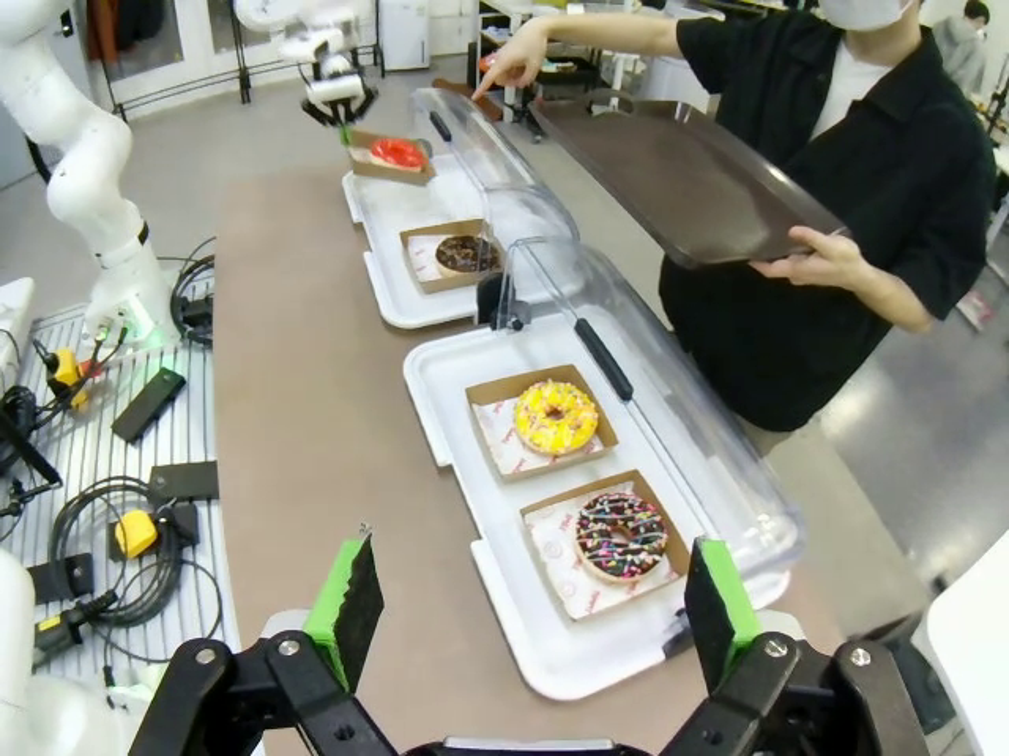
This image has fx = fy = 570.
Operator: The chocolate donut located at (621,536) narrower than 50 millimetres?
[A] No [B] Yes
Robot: A
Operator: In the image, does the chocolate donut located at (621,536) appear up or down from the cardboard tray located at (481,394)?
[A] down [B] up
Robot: A
